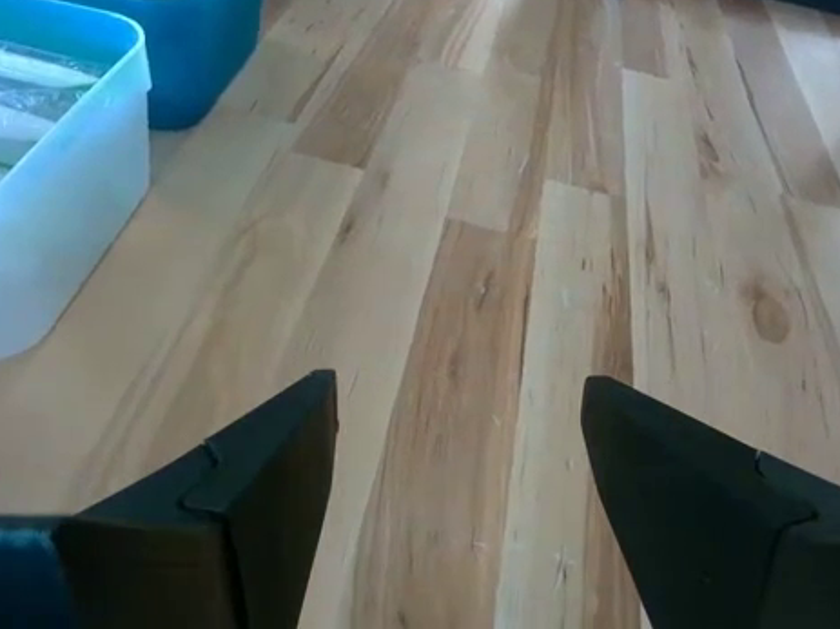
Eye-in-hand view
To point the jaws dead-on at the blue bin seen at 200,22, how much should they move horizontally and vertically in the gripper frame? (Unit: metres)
It's 0.10 metres left and 0.09 metres up.
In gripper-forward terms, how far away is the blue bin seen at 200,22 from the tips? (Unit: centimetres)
Something like 18 centimetres.
